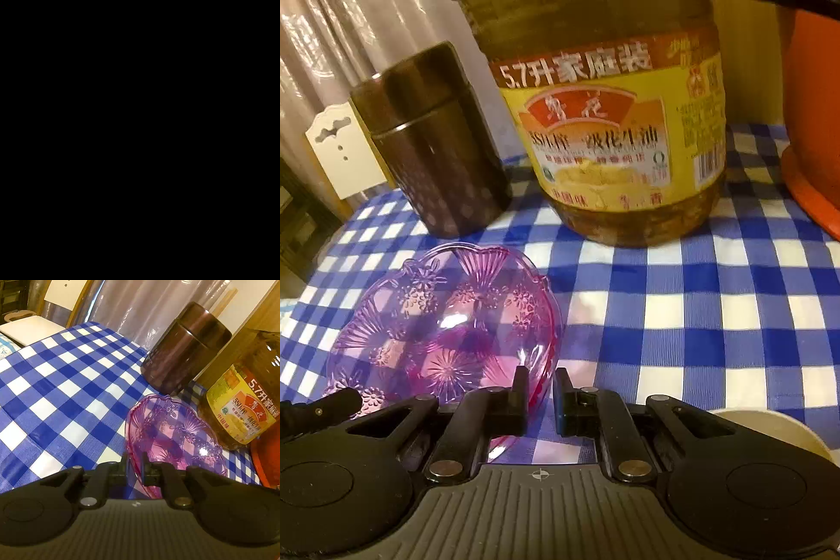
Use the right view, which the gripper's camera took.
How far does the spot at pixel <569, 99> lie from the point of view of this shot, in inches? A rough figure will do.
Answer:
7
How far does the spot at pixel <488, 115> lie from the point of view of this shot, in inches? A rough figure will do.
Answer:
46
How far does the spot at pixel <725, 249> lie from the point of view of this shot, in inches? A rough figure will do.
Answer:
9
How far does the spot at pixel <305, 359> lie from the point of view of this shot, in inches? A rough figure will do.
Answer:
11
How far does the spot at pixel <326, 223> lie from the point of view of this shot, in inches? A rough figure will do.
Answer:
69
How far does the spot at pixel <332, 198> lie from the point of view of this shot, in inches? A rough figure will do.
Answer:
64
